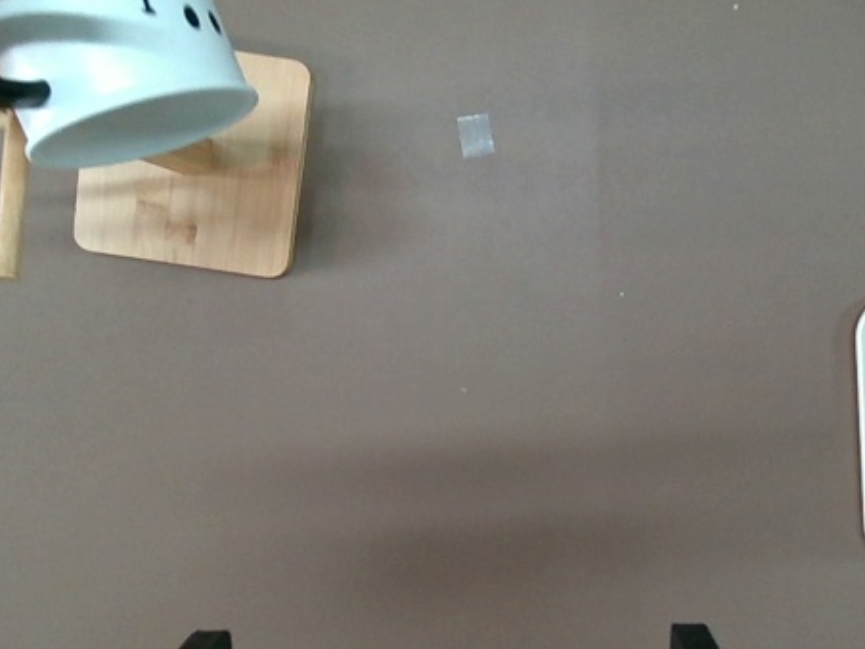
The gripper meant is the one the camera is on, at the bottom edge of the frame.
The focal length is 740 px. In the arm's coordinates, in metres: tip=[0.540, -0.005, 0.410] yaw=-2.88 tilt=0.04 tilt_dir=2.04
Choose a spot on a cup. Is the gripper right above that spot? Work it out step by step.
Cup: pixel (98, 33)
Where the gripper would land: (486, 379)
Error right in the image ≈ -0.131 m
Error up in the image ≈ 0.171 m
Image right, in the arm's axes = (cos(yaw), sin(yaw)) = (cos(-2.88), sin(-2.88)) = (-0.966, -0.259)
Image up, in the arm's axes = (-sin(yaw), cos(yaw)) = (0.259, -0.966)
Move = error right · image right + error up · image up = -0.131 · (-0.966, -0.259) + 0.171 · (0.259, -0.966) = (0.171, -0.131) m
New position = tip + move = (0.540, -0.005) + (0.171, -0.131) = (0.711, -0.136) m
Length of the move = √(0.171² + (-0.131)²) = 0.215 m
Lined up (within 0.02 m)? 0.215 ≥ 0.02, so no
